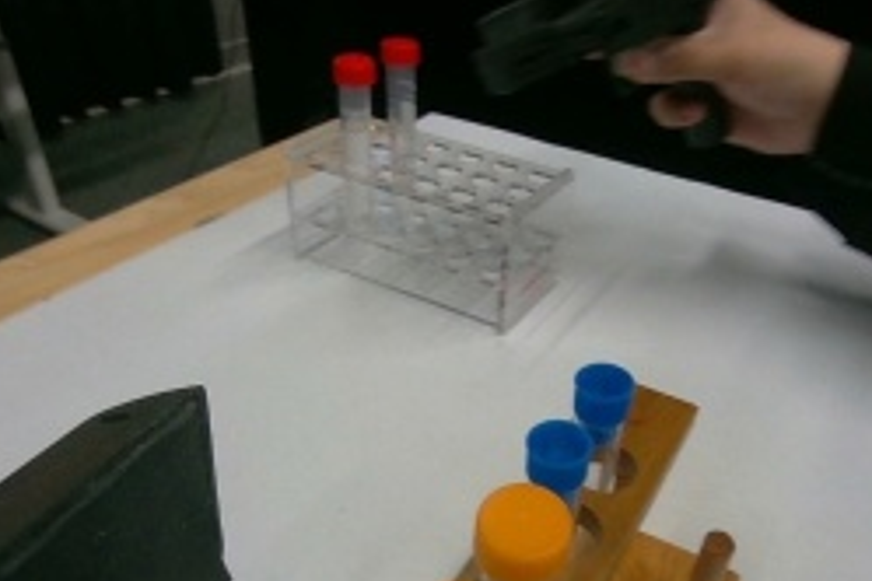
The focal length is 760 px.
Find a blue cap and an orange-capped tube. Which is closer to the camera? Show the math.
Blue cap: at (558, 442), depth ~ 19.1 cm
Orange-capped tube: at (527, 523), depth ~ 16.1 cm
Comparison: 16.1 < 19.1
Closer to the camera: orange-capped tube
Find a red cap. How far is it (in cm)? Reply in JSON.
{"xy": [351, 64], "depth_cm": 40.3}
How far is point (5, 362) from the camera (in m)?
0.390
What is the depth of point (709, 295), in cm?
48.4
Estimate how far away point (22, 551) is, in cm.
5.9
